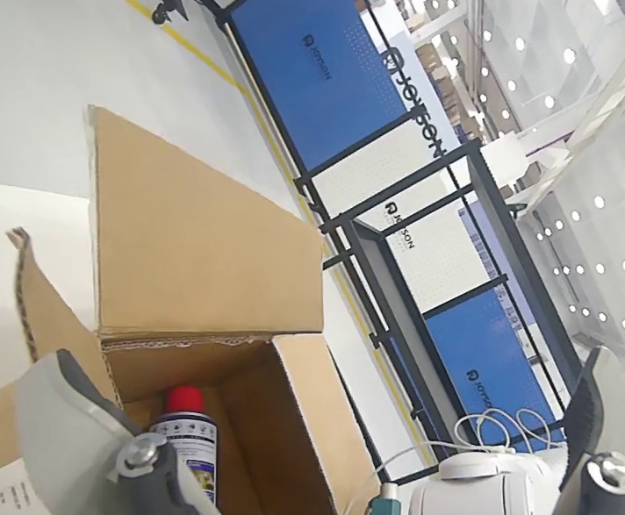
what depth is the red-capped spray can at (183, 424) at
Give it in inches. approx. 14.5 in
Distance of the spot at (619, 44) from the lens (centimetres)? approx. 404.3 cm
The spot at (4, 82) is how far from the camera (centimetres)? approx. 145.4 cm
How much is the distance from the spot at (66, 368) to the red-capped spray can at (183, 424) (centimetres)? approx. 31.2 cm
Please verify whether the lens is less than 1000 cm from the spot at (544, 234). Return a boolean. true
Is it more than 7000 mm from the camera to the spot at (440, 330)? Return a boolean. false
